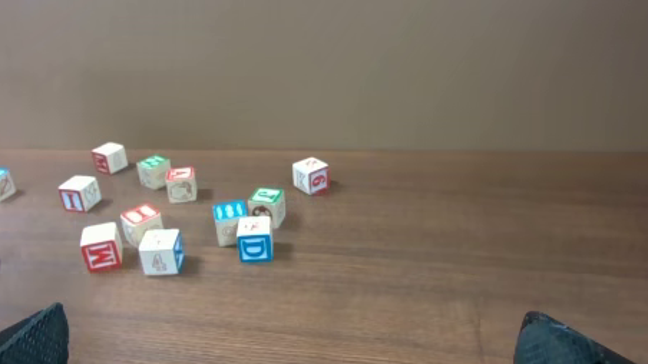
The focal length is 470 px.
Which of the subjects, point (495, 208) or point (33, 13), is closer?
point (495, 208)

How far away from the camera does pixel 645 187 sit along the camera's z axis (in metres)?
0.516

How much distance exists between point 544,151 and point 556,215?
16.6 cm

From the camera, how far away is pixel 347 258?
41.8 centimetres

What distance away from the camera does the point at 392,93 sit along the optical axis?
598 millimetres

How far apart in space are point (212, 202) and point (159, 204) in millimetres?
61

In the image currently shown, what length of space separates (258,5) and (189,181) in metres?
0.232

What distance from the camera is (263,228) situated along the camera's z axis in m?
0.409

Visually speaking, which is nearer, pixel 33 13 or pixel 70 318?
pixel 70 318

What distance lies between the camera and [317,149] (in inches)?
25.07

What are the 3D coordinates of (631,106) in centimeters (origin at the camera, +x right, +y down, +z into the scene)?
(37.0, -9.1, 57.9)

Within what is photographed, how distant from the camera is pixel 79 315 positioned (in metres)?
0.360

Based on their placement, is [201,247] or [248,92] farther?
[248,92]

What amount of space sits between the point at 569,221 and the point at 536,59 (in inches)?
8.29

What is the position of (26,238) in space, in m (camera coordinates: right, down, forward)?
(-0.308, 0.059, 0.462)

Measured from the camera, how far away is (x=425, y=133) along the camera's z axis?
620 millimetres

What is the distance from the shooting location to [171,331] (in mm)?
345

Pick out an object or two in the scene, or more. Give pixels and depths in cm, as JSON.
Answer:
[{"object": "plain wall", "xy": [297, 22], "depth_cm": 56.4}]
